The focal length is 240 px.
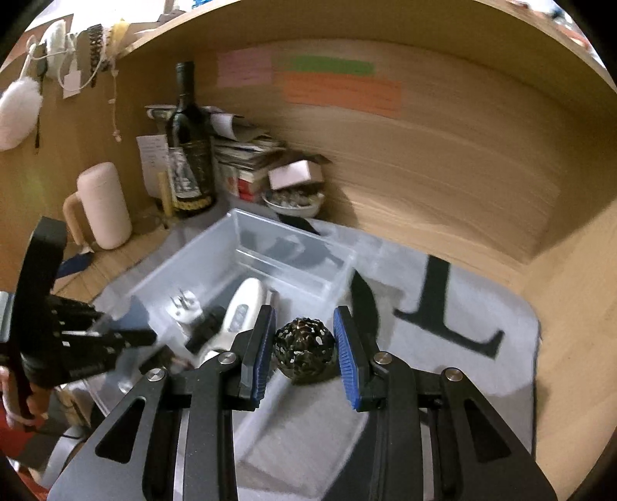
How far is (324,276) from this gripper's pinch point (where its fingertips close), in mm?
153

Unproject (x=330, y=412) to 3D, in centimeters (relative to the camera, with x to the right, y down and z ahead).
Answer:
(2.5, 14.0, 18.1)

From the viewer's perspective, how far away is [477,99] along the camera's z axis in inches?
8.75

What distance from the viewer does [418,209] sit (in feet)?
1.225

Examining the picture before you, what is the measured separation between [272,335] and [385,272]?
0.840 ft

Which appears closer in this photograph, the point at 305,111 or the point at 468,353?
the point at 468,353

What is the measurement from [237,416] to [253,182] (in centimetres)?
34.4

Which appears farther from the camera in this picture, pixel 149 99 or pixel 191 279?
pixel 149 99

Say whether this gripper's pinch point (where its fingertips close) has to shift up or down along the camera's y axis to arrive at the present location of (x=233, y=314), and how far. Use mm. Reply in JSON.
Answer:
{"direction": "down", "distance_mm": 23}

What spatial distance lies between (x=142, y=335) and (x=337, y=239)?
0.303 meters

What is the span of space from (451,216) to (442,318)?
0.187 meters

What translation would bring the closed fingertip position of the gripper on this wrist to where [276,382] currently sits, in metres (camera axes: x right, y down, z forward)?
(-0.026, 0.082, 0.073)

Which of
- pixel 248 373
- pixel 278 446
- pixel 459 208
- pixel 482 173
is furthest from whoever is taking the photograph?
pixel 459 208

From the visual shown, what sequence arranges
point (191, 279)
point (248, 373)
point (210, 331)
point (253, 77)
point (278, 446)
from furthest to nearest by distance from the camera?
point (253, 77) → point (191, 279) → point (210, 331) → point (278, 446) → point (248, 373)

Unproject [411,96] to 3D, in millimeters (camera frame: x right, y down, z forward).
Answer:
(166, -245, 277)

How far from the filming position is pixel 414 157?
1.087 ft

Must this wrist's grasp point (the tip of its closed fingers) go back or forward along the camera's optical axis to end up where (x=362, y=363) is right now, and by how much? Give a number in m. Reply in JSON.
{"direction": "back", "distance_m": 0.054}

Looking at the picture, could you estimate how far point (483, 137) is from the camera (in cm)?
25.1

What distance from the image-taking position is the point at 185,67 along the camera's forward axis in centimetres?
23.1

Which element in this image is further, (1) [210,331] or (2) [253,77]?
(2) [253,77]

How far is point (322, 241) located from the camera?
251 mm

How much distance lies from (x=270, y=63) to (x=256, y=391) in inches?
19.22

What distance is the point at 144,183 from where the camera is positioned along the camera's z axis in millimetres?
425

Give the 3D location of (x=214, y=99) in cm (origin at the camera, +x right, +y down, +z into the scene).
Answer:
(-20.1, -35.8, 43.0)

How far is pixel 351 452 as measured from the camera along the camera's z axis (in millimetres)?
150

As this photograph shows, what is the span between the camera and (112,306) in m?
0.242

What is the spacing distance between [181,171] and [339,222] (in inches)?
11.95
